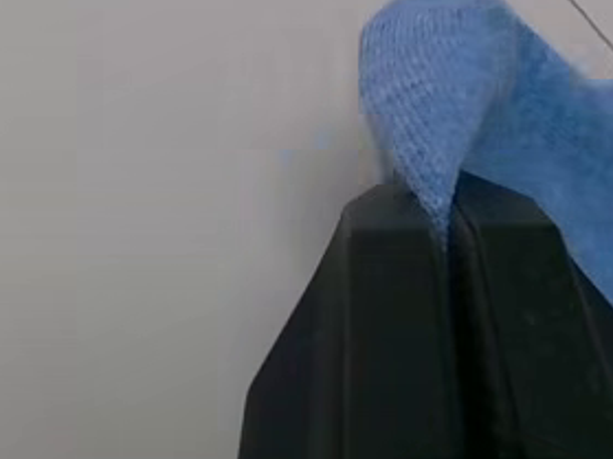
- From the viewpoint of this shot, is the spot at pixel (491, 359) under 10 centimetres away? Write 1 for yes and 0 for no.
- 1
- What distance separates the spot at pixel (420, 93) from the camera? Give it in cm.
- 9.3 centimetres
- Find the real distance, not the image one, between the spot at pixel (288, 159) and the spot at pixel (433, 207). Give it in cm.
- 7.5 centimetres
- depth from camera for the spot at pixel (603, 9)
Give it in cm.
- 23.1 centimetres
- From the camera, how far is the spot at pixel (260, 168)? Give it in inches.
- 5.9 inches
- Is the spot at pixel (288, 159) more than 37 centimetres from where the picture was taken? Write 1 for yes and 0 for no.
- 0
